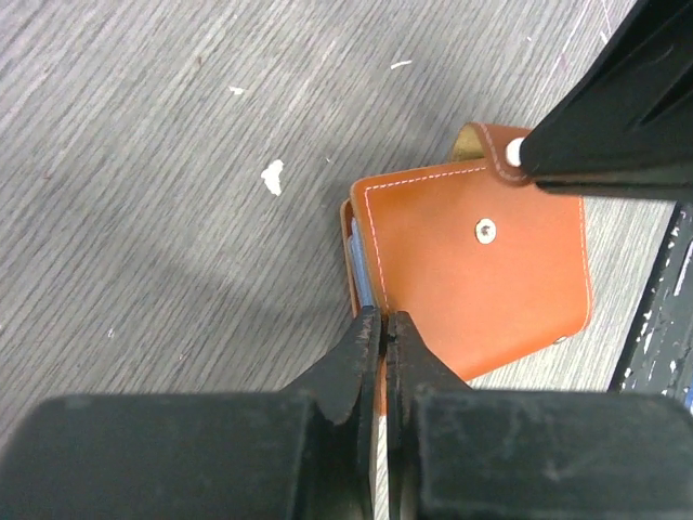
### Is the spot at pixel (526, 24) more remote from the camera than the spot at pixel (328, 395)?
a) Yes b) No
a

### Camera distance of the spot at pixel (669, 393)?
a) 0.023 metres b) 0.050 metres c) 0.243 metres d) 0.110 metres
c

### What's the distance to the spot at pixel (442, 172) from the camera position?
a) 0.274 metres b) 0.148 metres
b

### Guess how far the spot at pixel (120, 202) is from the lens.
a) 0.130 metres b) 0.226 metres
a

